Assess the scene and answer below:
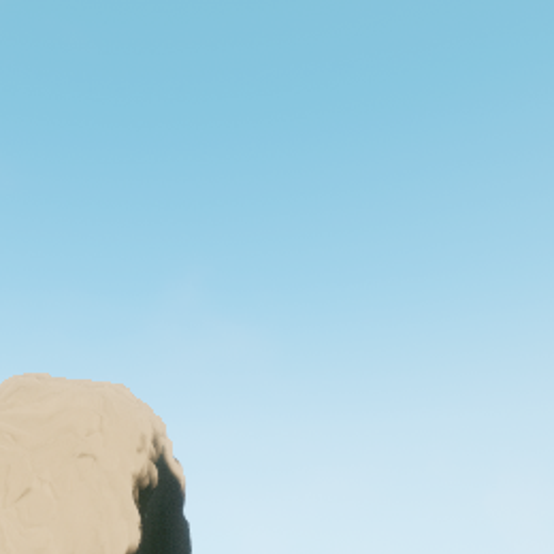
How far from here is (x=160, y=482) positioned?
141 ft

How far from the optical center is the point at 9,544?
29.7m

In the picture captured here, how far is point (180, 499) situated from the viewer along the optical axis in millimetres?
42646

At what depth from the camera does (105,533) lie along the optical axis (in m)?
31.7

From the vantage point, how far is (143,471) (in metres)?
36.9

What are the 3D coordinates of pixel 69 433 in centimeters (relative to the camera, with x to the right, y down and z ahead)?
(-1084, 783, 3497)

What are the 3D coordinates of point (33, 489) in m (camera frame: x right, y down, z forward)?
(-11.68, 9.76, 32.34)

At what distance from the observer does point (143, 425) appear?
38.8 m

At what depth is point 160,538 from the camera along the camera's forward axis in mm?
40505

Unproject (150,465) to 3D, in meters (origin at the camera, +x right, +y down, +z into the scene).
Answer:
(-7.22, 9.71, 37.76)

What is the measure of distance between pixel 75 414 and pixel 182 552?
11300 mm

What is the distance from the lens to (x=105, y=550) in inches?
1231

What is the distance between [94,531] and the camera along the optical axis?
3162 cm
